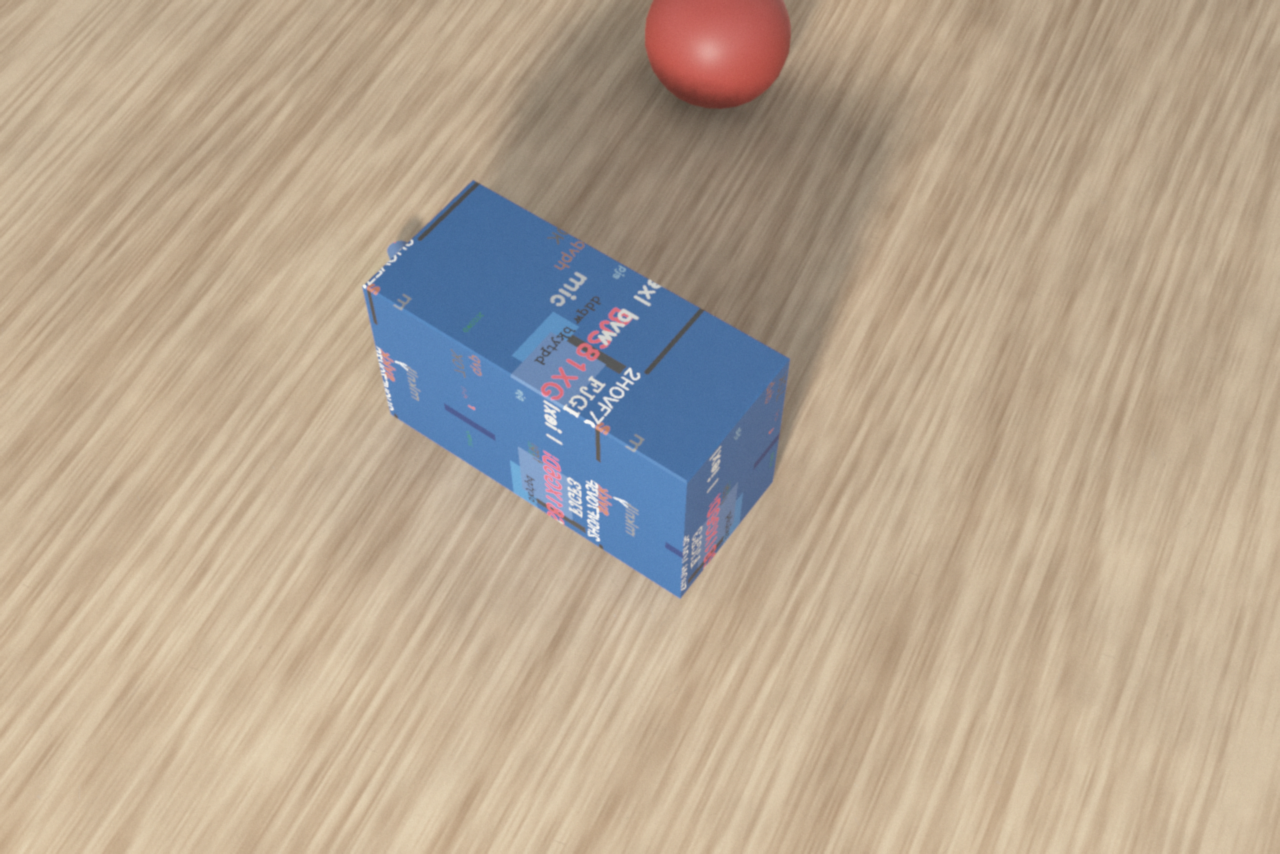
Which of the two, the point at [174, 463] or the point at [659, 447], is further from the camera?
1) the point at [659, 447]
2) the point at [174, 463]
2)
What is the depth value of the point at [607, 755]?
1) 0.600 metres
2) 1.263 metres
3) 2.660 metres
1)
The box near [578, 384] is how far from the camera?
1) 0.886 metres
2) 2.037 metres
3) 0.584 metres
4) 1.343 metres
3)
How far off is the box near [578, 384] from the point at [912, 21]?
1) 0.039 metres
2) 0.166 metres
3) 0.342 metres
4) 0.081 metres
3)
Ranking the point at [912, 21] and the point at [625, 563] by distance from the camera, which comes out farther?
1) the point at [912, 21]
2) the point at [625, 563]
1)
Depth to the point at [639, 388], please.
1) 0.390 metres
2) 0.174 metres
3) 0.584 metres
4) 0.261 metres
3)
